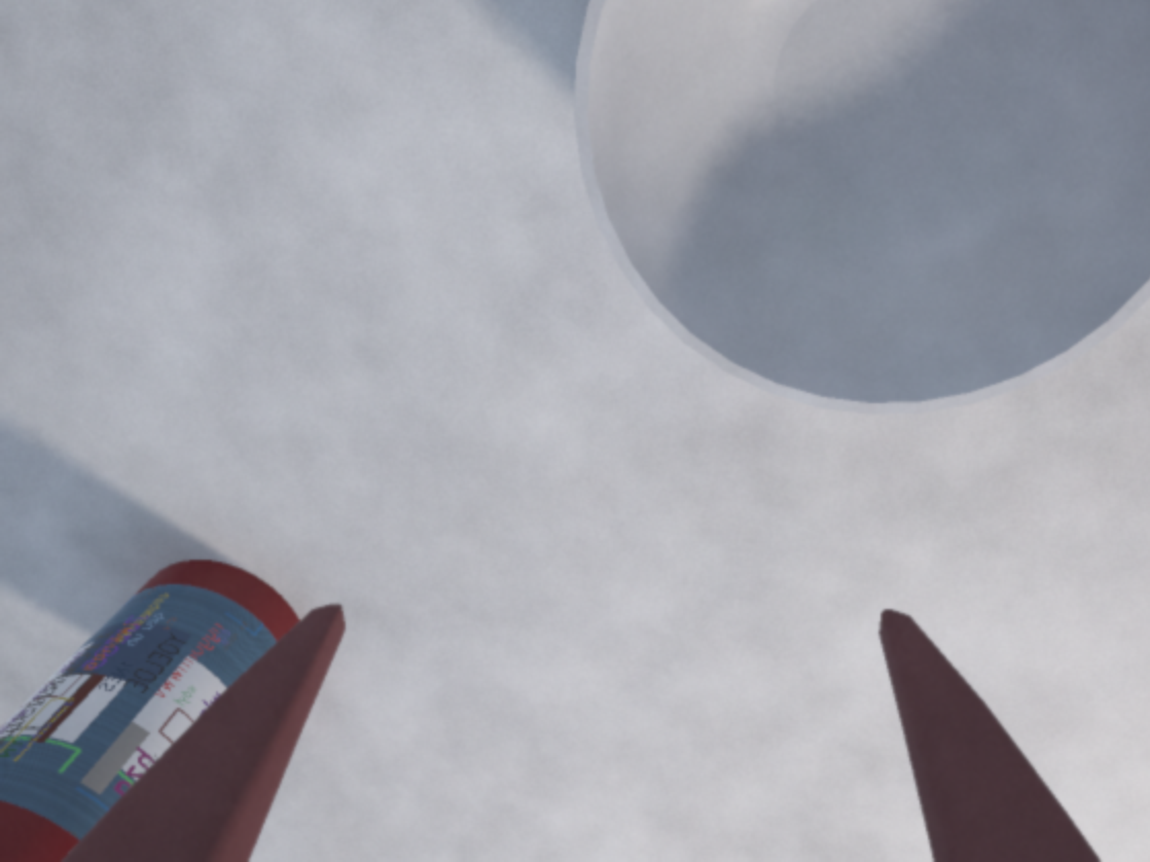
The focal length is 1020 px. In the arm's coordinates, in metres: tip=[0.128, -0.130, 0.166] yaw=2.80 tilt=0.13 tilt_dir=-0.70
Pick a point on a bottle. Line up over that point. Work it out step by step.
Bottle: at (128, 700)
Spot straight below the gripper: (693, 341)
Offset right in the image ≈ -0.165 m
Offset up in the image ≈ -0.117 m
Image right, in the arm's axes = (cos(yaw), sin(yaw)) = (cos(2.80), sin(2.80)) = (-0.942, 0.335)
Image up, in the arm's axes = (-sin(yaw), cos(yaw)) = (-0.335, -0.942)
Move = offset right × image right + offset up × image up = -0.165 × (-0.942, 0.335) + (-0.117) × (-0.335, -0.942) = (0.195, 0.055) m
Goal = tip + move = (0.128, -0.130) + (0.195, 0.055) = (0.323, -0.075) m
Distance to move = √(0.195² + 0.055²) = 0.203 m
Lined up before moving (within 0.02 m)? 0.203 ≥ 0.02, so no
